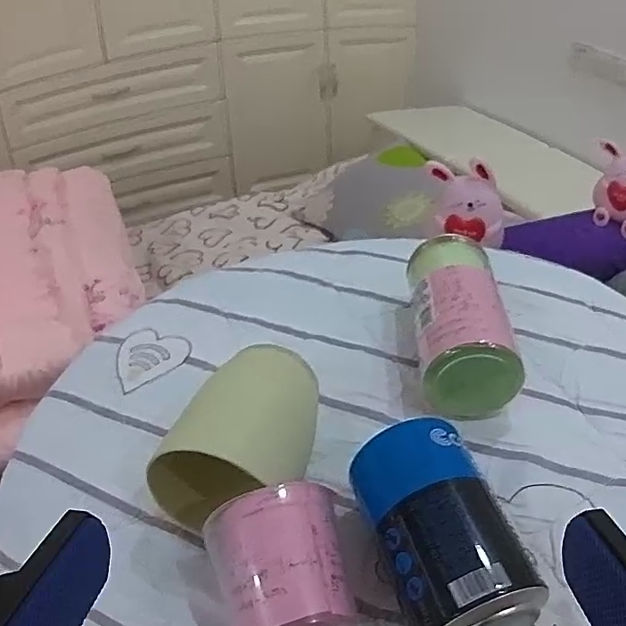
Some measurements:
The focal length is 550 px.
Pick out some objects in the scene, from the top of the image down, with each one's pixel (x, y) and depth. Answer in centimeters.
- pink rabbit toy: [471, 205]; 71.6 cm
- pink and green can: [471, 366]; 32.9 cm
- light green cup: [251, 425]; 27.3 cm

